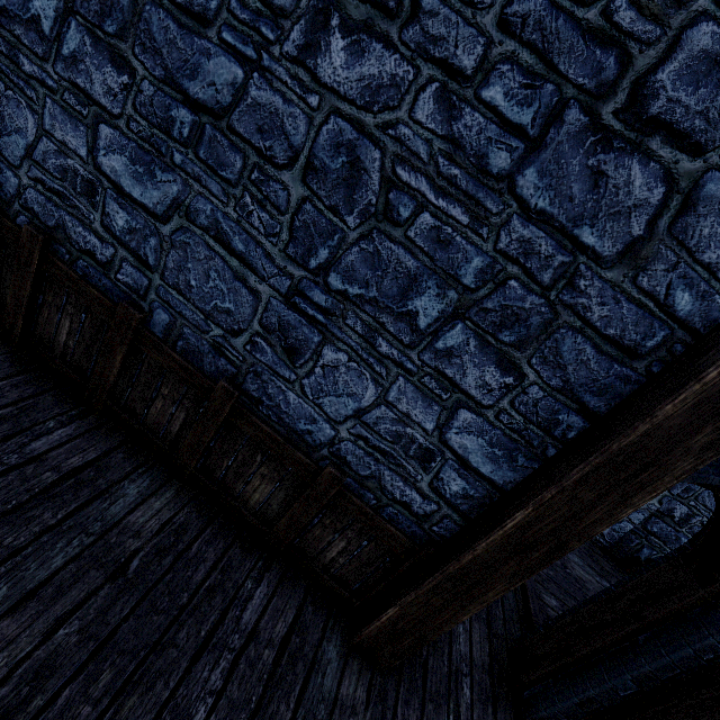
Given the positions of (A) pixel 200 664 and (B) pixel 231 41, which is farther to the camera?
(A) pixel 200 664

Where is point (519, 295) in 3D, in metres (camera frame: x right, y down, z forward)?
(0.89, -0.36, 2.02)

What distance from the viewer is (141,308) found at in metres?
2.72

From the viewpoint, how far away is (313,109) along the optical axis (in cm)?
201

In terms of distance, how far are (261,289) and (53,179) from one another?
69.1 inches

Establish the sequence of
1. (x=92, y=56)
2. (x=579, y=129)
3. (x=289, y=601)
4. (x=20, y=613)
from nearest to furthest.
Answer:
(x=579, y=129) → (x=20, y=613) → (x=92, y=56) → (x=289, y=601)

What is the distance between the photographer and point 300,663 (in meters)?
2.61

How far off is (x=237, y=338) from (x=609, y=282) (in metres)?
2.31

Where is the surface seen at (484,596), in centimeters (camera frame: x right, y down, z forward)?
(82, 157, 238)

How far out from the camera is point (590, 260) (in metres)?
1.88

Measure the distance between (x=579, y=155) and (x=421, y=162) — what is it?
0.77m

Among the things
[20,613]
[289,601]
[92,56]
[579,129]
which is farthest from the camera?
[289,601]

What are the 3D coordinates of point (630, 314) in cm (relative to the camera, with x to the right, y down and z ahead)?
(143, -24, 191)

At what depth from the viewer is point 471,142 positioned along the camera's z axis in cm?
186

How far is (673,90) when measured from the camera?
160cm

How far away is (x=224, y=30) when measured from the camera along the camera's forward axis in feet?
6.57

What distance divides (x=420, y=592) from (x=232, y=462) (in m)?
1.72

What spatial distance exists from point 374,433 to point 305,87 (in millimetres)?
2132

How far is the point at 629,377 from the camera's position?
6.56 feet

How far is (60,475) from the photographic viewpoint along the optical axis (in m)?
2.61

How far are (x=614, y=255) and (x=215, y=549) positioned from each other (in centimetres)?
334

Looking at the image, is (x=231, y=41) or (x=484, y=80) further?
(x=231, y=41)
